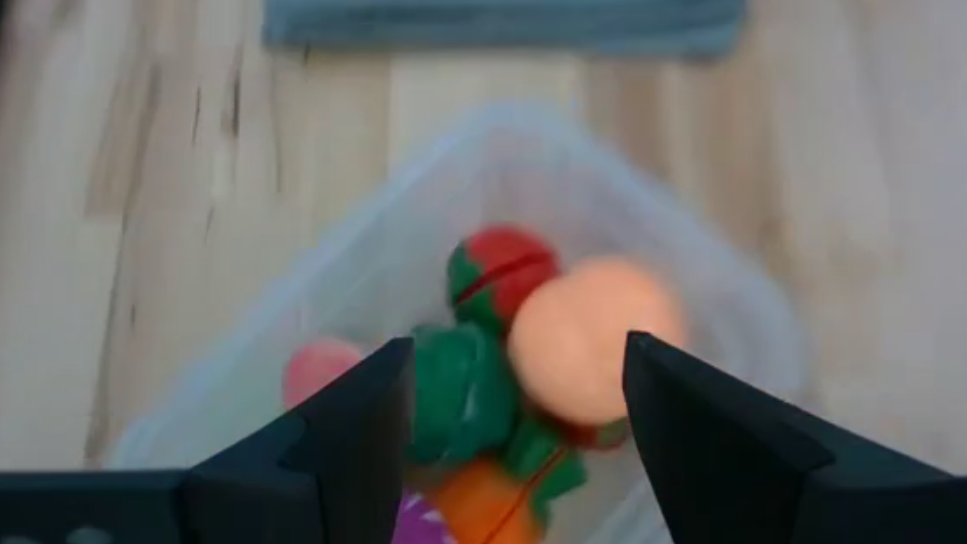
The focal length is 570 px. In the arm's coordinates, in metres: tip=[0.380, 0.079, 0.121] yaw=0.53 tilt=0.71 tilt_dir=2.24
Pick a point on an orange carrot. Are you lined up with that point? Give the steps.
Orange carrot: pixel (480, 518)
Spot straight below the gripper: (525, 404)
Error right in the image ≈ -0.015 m
Error up in the image ≈ -0.035 m
Image right, in the arm's axes = (cos(yaw), sin(yaw)) = (cos(0.53), sin(0.53)) = (0.863, 0.506)
Image up, in the arm's axes = (-sin(yaw), cos(yaw)) = (-0.506, 0.863)
Move = error right × image right + error up × image up = -0.015 × (0.863, 0.506) + (-0.035) × (-0.506, 0.863) = (0.005, -0.038) m
New position = tip + move = (0.380, 0.079) + (0.005, -0.038) = (0.385, 0.041) m
Length of the move = √(0.005² + (-0.038)²) = 0.038 m
Lined up (within 0.02 m)? 0.038 ≥ 0.02, so no
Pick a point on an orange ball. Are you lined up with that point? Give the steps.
Orange ball: pixel (579, 341)
Spot straight below the gripper: (525, 404)
Error right in the image ≈ 0.017 m
Error up in the image ≈ 0.015 m
Image right, in the arm's axes = (cos(yaw), sin(yaw)) = (cos(0.53), sin(0.53)) = (0.863, 0.506)
Image up, in the arm's axes = (-sin(yaw), cos(yaw)) = (-0.506, 0.863)
Move = error right × image right + error up × image up = 0.017 × (0.863, 0.506) + 0.015 × (-0.506, 0.863) = (0.007, 0.022) m
New position = tip + move = (0.380, 0.079) + (0.007, 0.022) = (0.387, 0.101) m
Length of the move = √(0.007² + 0.022²) = 0.023 m
Lined up (within 0.02 m)? 0.023 ≥ 0.02, so no
